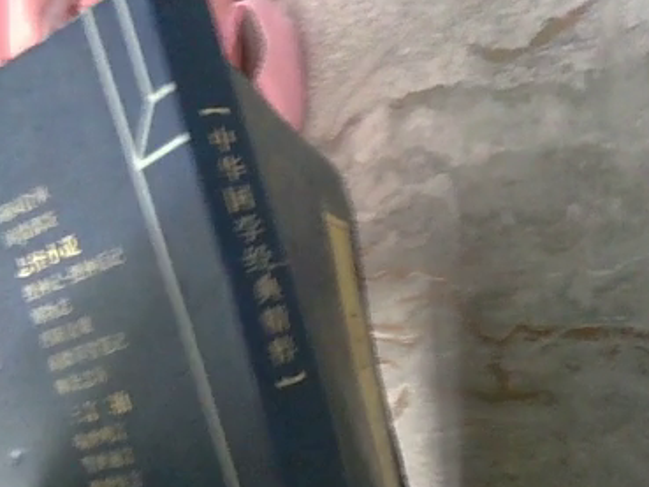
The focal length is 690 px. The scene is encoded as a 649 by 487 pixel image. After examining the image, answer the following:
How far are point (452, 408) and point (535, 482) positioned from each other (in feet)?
0.114

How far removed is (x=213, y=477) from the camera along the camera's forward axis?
3.13 inches

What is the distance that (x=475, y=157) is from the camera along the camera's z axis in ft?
0.616

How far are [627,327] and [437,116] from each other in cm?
8.7

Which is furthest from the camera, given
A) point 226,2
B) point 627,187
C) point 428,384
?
point 226,2

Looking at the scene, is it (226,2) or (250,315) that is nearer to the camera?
(250,315)

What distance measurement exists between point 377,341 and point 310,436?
15.3 cm

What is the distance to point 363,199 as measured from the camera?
239 millimetres

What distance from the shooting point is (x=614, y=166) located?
5.81 inches

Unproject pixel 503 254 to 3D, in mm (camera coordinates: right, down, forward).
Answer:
(47, 3, 177)

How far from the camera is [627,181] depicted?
0.475 ft

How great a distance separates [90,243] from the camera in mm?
84

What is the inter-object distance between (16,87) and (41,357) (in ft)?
0.112

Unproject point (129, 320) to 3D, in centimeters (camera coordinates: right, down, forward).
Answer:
(-2.3, 0.9, 8.3)

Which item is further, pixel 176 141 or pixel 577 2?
pixel 577 2

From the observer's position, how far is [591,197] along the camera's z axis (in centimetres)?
15.3

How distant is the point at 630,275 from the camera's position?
14.4 cm

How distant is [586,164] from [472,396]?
7.1cm

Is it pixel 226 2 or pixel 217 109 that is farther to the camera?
pixel 226 2

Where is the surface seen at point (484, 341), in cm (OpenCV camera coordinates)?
(4.3, 2.7, 18.3)

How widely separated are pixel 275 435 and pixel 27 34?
270mm

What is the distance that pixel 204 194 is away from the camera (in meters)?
0.077

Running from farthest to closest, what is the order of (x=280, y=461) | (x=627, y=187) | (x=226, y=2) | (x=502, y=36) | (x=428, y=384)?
(x=226, y=2) > (x=428, y=384) > (x=502, y=36) > (x=627, y=187) > (x=280, y=461)
